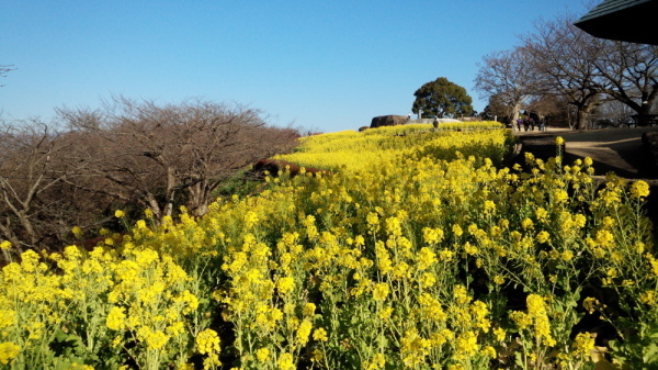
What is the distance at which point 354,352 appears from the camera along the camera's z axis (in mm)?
2920

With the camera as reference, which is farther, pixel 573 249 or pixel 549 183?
pixel 549 183

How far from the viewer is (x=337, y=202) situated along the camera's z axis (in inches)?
248

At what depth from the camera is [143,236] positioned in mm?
6629

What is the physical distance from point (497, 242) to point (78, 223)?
1011 cm

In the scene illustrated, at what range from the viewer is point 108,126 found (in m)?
10.9

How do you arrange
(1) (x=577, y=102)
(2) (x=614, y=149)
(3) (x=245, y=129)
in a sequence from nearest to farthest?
(2) (x=614, y=149), (3) (x=245, y=129), (1) (x=577, y=102)

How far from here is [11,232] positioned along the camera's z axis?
7.93m

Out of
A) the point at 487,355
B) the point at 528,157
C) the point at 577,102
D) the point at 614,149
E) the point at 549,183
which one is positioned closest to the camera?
the point at 487,355

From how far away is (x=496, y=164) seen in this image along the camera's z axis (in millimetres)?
9773

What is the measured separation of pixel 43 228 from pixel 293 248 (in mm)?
7886

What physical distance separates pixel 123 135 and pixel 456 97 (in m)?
64.9

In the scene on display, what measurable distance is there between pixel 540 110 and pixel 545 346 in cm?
4992

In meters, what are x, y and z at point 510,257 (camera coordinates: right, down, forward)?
(1.56, 0.62, 3.55)

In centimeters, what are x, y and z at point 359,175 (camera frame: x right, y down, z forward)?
(60, -20, 821)

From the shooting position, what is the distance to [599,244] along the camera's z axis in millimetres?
2990

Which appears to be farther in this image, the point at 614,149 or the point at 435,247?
the point at 614,149

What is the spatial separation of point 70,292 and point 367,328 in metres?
2.53

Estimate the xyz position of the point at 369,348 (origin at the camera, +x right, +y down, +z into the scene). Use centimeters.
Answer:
(26, 106, 268)

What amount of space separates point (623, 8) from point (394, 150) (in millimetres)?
8392

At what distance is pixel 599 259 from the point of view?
11.8 ft

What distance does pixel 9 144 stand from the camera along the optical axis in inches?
392

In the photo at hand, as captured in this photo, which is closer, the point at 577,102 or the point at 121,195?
the point at 121,195
